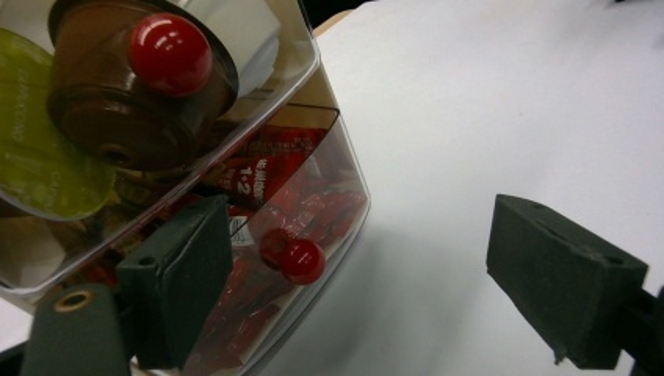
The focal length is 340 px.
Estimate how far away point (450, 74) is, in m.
0.302
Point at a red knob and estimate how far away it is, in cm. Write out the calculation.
Location: (169, 47)
Endpoints: (153, 88), (187, 21)
Apparent size = √((187 − 153)² + (88 − 21)²) = 75 px
Real size ≈ 1.7 cm
Depth = focal length × real size ÷ apparent size = 340 × 1.7 ÷ 75 = 7.7 cm
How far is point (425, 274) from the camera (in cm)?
17.2
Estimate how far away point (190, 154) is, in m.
0.102
